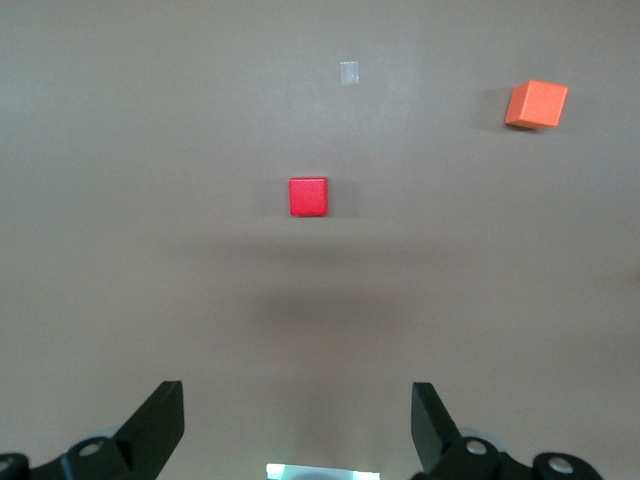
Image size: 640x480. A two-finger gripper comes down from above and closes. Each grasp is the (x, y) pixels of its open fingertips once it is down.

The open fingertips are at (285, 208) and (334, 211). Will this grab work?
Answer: Yes

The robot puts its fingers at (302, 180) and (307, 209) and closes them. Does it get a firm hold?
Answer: No

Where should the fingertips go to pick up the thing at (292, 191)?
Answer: [[284, 195], [334, 194]]

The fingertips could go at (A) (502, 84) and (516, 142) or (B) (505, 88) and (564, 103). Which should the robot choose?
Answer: B

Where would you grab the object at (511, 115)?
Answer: [[521, 137], [540, 74]]

